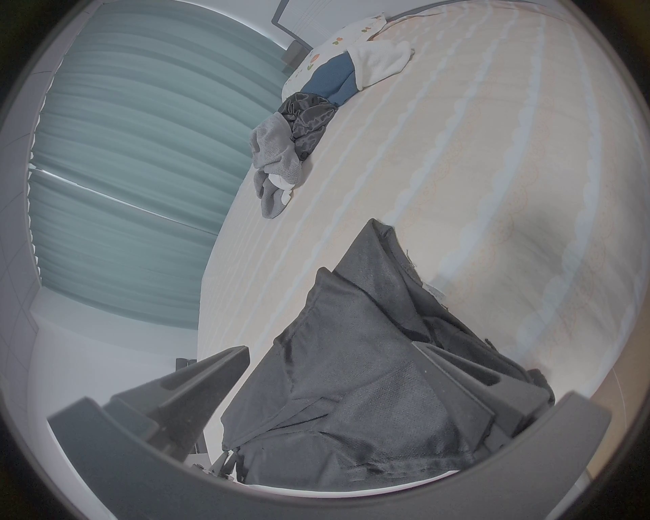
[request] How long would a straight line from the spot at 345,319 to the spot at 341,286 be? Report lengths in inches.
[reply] 1.3
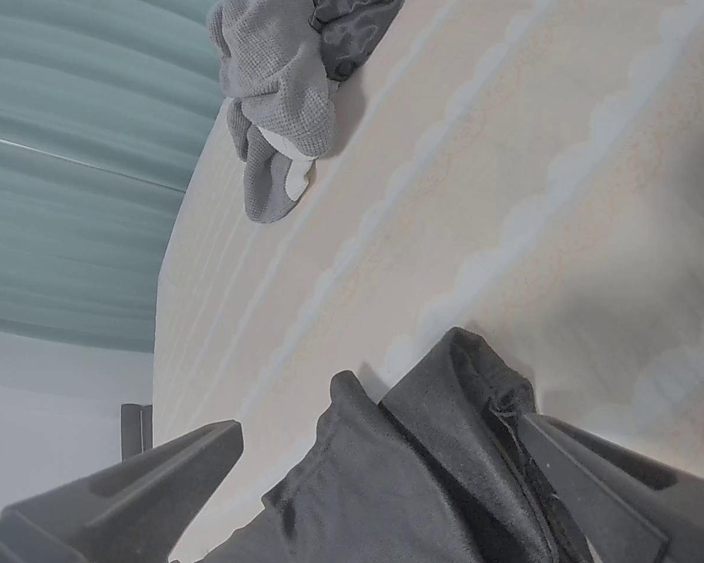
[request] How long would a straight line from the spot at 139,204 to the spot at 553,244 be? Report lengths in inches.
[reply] 74.6
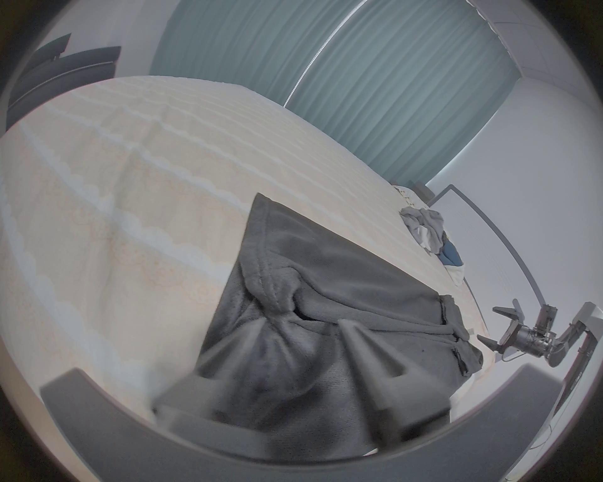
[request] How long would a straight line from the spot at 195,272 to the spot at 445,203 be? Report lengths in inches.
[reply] 76.9
